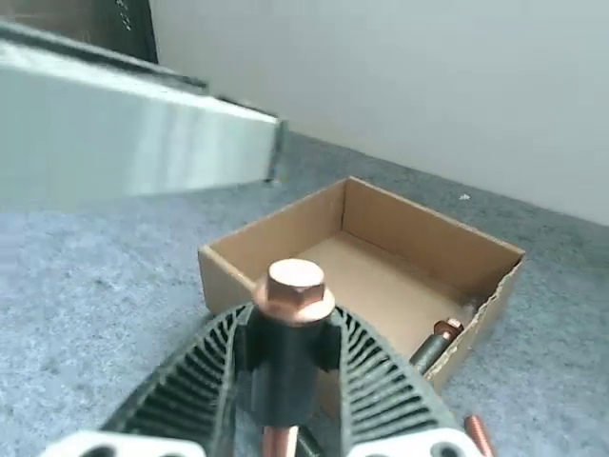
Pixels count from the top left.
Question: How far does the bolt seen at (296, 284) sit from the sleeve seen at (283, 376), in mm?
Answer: ~29mm

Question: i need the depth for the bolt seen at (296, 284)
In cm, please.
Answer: ~10.1cm

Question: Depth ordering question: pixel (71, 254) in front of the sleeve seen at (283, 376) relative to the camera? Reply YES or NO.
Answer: NO

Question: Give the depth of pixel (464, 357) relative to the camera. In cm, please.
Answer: ~26.6cm

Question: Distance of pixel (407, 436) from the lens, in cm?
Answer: ~7.5cm

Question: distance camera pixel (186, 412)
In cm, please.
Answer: ~8.1cm

